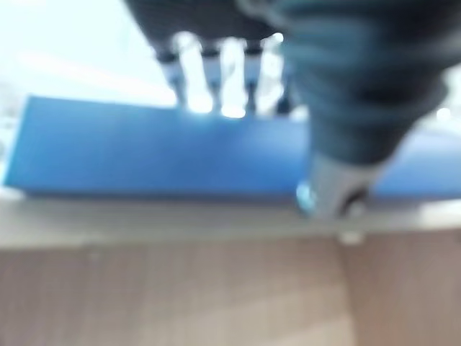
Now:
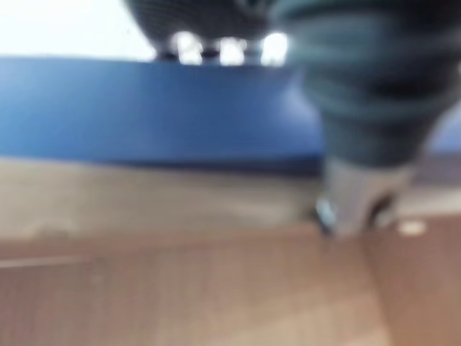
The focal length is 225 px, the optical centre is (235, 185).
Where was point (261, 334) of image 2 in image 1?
[236, 314]
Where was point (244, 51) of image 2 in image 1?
moved
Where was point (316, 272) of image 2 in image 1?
[291, 262]
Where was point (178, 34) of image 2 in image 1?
moved
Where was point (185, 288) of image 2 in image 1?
[171, 271]
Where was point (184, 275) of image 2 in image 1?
[170, 259]
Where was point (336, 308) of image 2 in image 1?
[306, 295]
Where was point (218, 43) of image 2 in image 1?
moved
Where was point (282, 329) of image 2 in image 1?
[256, 310]
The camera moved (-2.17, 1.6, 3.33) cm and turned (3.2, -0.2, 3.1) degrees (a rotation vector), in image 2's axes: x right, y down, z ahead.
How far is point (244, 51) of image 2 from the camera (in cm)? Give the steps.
In image 1: it moved, so can't triangulate
Estimated depth ≈ 13.6 cm
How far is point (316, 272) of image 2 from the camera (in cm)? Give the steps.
In image 1: (291, 262)
Lens distortion: small
With the camera's turn undone = (291, 262) rotated by (-3.2, 0.2, -3.1) degrees = (298, 273)
Shift in x = 298 − 316 = -18 px
Pixels from centre = 298 − 235 = 63 px
Depth = (focal length × move right − pixels from centre × move ahead) / shift = (225 × (-2.17) − 63 × 3.33) / (-18) = (-488.25 − 209.79) / (-18) = -698.04 / (-18) = 38.8 cm
